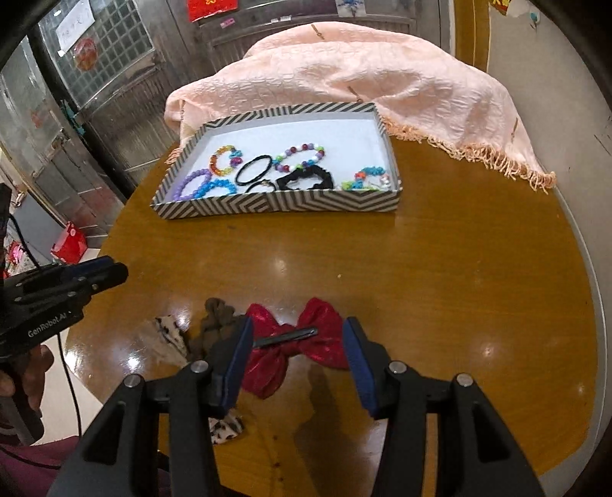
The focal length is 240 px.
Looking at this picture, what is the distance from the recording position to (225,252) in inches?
10.36

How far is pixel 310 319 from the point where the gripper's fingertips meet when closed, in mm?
65

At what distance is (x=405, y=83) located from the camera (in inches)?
10.76

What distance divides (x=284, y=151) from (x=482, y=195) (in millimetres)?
303

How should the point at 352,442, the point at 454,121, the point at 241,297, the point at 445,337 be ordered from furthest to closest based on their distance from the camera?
the point at 454,121
the point at 241,297
the point at 445,337
the point at 352,442

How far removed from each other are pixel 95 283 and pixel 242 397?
0.513ft

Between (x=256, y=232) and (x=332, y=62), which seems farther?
(x=332, y=62)

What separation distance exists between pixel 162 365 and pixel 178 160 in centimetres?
32.0

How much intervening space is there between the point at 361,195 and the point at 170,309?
0.809 feet

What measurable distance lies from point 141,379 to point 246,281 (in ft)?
0.580

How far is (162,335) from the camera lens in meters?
0.190

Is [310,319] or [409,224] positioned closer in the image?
[310,319]

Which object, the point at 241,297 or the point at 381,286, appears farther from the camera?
the point at 241,297

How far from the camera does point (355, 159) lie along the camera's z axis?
30.0 cm

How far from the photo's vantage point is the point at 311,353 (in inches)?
7.14

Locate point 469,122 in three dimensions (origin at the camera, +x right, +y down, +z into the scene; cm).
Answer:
(27.9, -22.3, 24.9)

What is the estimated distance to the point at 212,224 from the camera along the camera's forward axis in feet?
0.955

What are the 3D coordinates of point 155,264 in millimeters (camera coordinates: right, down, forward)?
(-190, 5, 278)

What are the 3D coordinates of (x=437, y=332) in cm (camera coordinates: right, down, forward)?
(12.6, 6.4, 17.4)

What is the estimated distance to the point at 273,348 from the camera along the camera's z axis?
185 millimetres

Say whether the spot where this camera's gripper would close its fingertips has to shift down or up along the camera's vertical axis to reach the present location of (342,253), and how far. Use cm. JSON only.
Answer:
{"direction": "up", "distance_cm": 4.4}

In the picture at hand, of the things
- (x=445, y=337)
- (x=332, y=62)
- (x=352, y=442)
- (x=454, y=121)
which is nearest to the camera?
(x=352, y=442)

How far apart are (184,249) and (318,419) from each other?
249mm

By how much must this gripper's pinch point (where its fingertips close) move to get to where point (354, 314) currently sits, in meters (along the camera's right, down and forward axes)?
(0.051, 0.011, 0.071)

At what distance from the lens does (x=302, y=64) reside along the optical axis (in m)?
0.327

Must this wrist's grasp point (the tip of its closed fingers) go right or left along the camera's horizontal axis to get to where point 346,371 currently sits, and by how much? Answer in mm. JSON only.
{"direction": "right", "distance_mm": 41}

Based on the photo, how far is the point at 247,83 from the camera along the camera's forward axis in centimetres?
34.5
